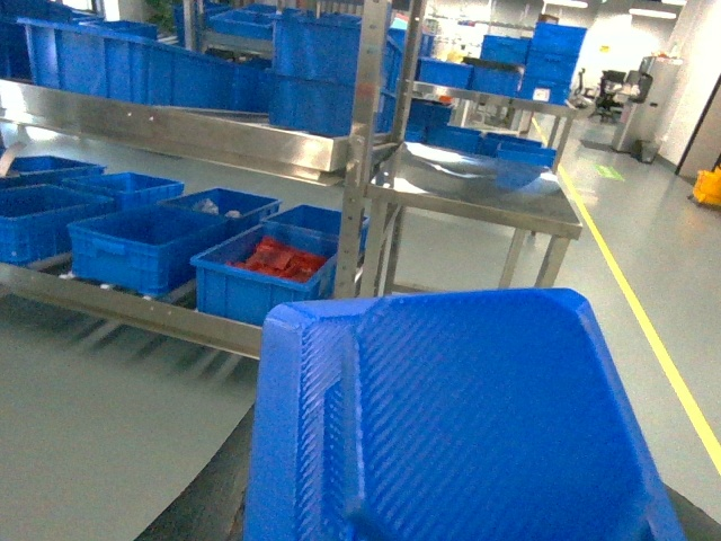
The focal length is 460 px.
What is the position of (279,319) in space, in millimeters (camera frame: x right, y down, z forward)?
(-17, 7, 83)

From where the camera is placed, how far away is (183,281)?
1467 millimetres

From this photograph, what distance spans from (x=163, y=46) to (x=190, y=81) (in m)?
0.158

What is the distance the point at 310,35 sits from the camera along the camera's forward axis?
54.00 inches

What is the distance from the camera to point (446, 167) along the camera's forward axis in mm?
1440

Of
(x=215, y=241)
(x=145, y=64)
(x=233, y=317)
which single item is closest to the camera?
(x=145, y=64)

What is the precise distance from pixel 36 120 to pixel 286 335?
1.364 metres

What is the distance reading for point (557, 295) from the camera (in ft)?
0.232

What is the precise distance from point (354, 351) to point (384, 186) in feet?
3.730

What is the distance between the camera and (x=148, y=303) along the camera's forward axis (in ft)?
4.310

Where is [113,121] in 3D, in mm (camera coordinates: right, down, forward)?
(-606, -377, 1064)

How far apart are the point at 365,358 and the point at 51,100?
134.5cm

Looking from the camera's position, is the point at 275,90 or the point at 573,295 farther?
the point at 275,90

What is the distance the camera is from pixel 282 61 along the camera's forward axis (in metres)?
1.412

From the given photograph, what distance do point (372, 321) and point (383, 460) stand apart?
2.0 centimetres

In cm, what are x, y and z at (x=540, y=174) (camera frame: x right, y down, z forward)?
(56.1, -35.8, 151.4)

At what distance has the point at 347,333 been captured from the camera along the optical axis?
6.9cm

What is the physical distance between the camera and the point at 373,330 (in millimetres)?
68

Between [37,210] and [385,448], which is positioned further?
[37,210]

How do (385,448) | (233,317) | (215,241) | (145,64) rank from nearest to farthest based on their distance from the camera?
(385,448) → (145,64) → (233,317) → (215,241)

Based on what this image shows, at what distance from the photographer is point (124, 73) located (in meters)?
1.088

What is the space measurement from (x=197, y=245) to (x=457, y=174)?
0.870 meters

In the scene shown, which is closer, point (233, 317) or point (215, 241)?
point (233, 317)
